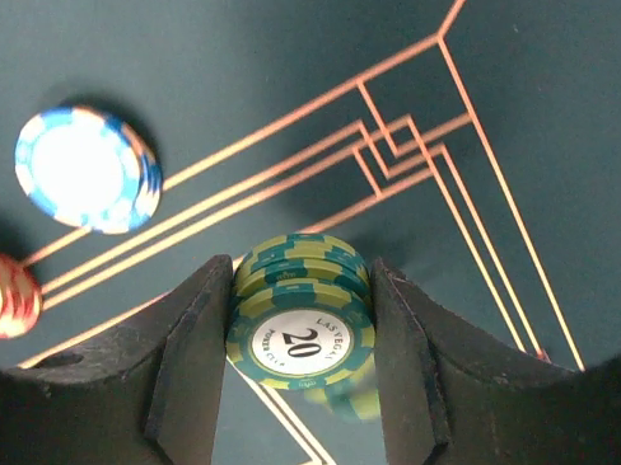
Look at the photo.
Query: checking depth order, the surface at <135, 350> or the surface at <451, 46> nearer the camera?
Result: The surface at <135, 350>
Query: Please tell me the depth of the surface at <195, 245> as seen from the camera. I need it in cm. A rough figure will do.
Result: About 19 cm
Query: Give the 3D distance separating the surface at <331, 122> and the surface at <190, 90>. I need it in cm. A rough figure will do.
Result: About 5 cm
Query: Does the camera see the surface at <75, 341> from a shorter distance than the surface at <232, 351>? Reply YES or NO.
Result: NO
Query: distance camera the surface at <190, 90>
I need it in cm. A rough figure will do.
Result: About 16 cm
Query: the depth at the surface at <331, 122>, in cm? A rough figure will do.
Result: About 16 cm
